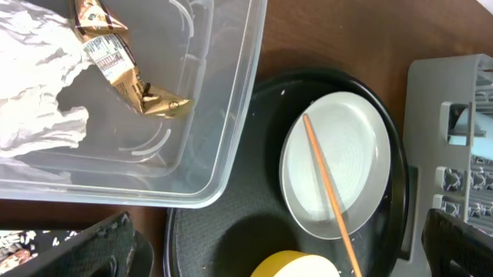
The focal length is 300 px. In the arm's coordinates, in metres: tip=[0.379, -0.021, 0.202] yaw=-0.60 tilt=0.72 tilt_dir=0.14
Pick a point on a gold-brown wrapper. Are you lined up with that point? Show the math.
Gold-brown wrapper: pixel (112, 48)
Going straight down, the gripper lands at: (157, 158)
Gap right in the picture ≈ -0.039 m
Gap up in the picture ≈ 0.087 m
Picture right, in the arm's axes = (cos(yaw), sin(yaw)) = (cos(-0.60), sin(-0.60)) = (0.825, -0.565)
Picture up, in the arm's axes = (-sin(yaw), cos(yaw)) = (0.565, 0.825)
Move = gap right * picture right + gap up * picture up = -0.039 * (0.825, -0.565) + 0.087 * (0.565, 0.825) = (0.017, 0.094) m
Target = tip + move = (0.379, -0.021) + (0.017, 0.094) = (0.396, 0.073) m
Distance to move = sqrt(0.017^2 + 0.094^2) = 0.096 m
Lined up (within 0.02 m)? 0.096 >= 0.02, so no
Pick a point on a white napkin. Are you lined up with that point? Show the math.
White napkin: pixel (26, 85)
Going straight down, the gripper lands at: (157, 158)
Gap right in the picture ≈ -0.089 m
Gap up in the picture ≈ 0.058 m
Picture right, in the arm's axes = (cos(yaw), sin(yaw)) = (cos(-0.60), sin(-0.60)) = (0.825, -0.565)
Picture up, in the arm's axes = (-sin(yaw), cos(yaw)) = (0.565, 0.825)
Move = gap right * picture right + gap up * picture up = -0.089 * (0.825, -0.565) + 0.058 * (0.565, 0.825) = (-0.041, 0.098) m
Target = tip + move = (0.379, -0.021) + (-0.041, 0.098) = (0.338, 0.077) m
Distance to move = sqrt((-0.041)^2 + 0.098^2) = 0.106 m
Lined up (within 0.02 m)? 0.106 >= 0.02, so no
